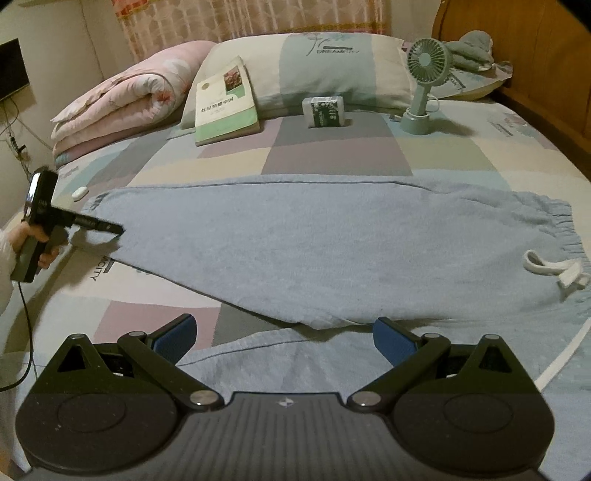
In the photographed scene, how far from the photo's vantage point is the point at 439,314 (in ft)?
0.659

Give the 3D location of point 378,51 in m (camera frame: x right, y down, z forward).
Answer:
(0.234, -0.522, 0.542)

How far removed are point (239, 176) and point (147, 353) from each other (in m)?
0.419

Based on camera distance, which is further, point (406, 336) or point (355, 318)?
point (355, 318)

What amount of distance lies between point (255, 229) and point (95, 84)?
8.517ft

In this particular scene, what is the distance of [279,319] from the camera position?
0.237 metres

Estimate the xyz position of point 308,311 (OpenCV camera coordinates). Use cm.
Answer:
(1.7, 4.7, 22.5)

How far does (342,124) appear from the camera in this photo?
0.534 m

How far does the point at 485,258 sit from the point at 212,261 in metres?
0.309

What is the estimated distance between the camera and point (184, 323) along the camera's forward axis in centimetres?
12.4

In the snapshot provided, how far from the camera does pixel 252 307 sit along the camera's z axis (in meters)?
0.254

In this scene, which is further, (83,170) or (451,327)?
(83,170)

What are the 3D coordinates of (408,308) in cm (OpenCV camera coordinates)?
(9.8, 4.3, 20.6)

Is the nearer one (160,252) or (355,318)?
(355,318)

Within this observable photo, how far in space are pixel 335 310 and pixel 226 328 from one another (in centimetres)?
10.7

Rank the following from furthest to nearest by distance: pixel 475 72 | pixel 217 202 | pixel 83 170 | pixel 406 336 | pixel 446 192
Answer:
pixel 83 170, pixel 475 72, pixel 217 202, pixel 446 192, pixel 406 336

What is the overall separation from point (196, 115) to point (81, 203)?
38.3cm

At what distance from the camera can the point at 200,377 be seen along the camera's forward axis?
216 mm

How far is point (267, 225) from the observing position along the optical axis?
34.4 centimetres

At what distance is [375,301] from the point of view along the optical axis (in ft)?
0.707

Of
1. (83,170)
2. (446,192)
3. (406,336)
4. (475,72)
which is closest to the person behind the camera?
(406,336)

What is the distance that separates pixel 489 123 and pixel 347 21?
1845mm

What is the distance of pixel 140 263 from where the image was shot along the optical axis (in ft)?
1.135
